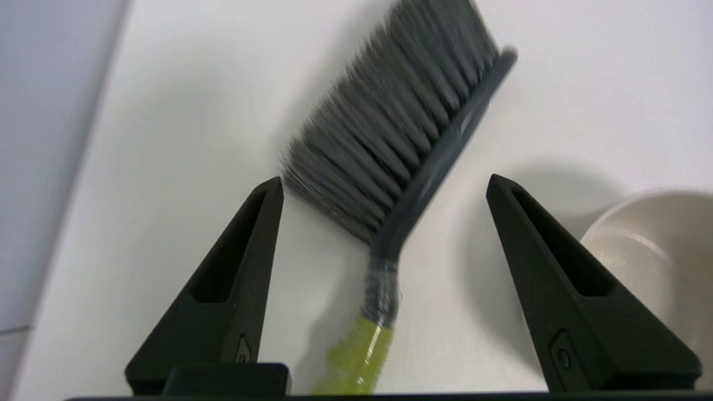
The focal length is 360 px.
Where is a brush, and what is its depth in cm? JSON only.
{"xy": [390, 127], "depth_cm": 20.2}
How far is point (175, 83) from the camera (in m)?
0.240
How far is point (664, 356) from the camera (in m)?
0.063
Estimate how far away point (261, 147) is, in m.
0.230
